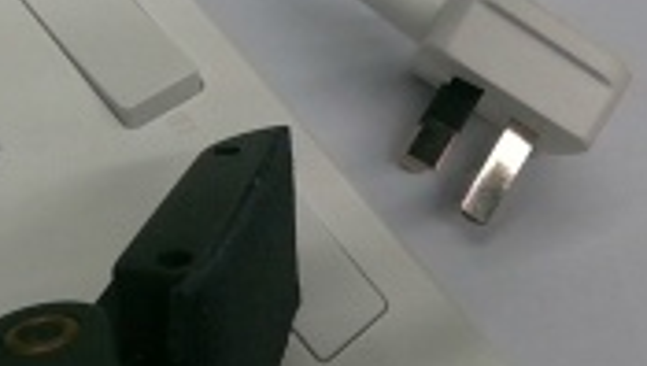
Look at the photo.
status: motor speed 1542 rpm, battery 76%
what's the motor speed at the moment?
the motor speed is 1542 rpm.
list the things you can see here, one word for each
gripper, plug, panel
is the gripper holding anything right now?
no, it doesn't look like the gripper is holding anything.
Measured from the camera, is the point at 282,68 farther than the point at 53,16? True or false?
true
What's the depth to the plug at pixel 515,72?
The depth is 5.3 inches.
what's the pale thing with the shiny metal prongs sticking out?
a white electrical plug
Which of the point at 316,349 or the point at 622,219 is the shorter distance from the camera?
The point at 316,349 is the nearer one.
